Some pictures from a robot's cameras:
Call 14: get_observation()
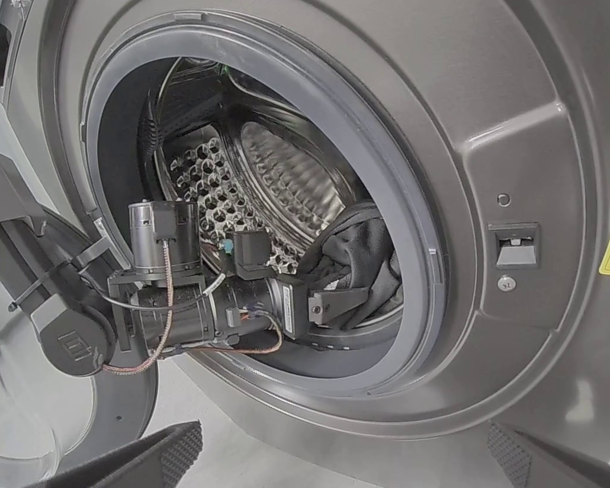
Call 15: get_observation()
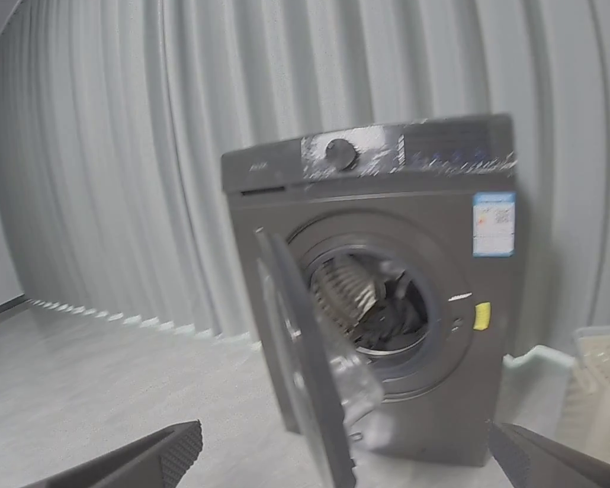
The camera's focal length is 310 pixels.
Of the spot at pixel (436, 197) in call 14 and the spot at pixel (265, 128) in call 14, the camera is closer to the spot at pixel (436, 197) in call 14.
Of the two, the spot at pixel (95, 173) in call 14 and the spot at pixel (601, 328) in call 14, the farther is the spot at pixel (95, 173) in call 14.
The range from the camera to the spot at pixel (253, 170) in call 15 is 25.3 inches.
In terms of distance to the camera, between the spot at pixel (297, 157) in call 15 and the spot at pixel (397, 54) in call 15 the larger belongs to the spot at pixel (397, 54) in call 15.
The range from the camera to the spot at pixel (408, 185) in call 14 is 4.8 inches.
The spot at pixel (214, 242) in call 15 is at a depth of 57.3 inches.
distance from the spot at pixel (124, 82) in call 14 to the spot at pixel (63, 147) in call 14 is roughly 6.1 inches
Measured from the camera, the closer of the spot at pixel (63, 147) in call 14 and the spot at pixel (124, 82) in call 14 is the spot at pixel (124, 82) in call 14.
